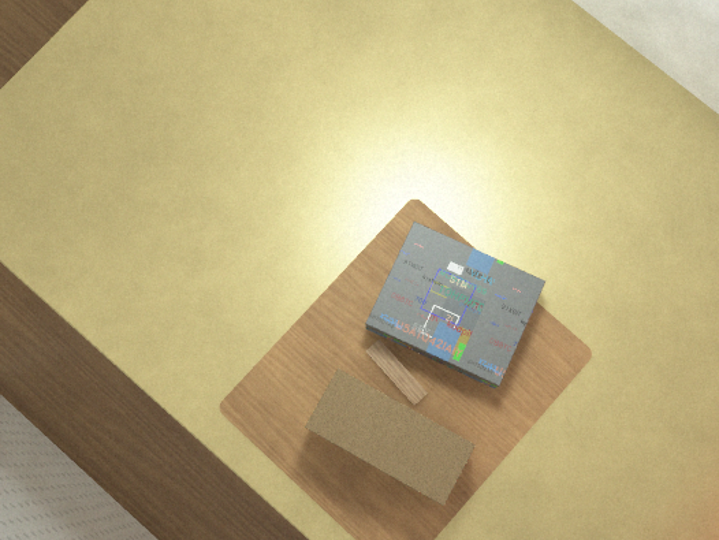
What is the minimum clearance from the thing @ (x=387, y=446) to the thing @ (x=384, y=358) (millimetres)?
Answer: 10 mm.
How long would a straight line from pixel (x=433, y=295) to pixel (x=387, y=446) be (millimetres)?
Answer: 196 mm.
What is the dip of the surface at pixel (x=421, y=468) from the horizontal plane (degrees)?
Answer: 0°.
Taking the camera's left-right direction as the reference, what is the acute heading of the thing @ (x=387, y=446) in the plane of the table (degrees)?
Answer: 29°.
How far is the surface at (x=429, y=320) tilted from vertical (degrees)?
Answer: 90°.
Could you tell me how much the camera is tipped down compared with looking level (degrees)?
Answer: 79°.
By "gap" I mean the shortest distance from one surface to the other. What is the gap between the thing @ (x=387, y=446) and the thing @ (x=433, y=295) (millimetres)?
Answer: 66 mm.
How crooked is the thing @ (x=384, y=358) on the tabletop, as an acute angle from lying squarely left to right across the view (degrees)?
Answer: 48°.
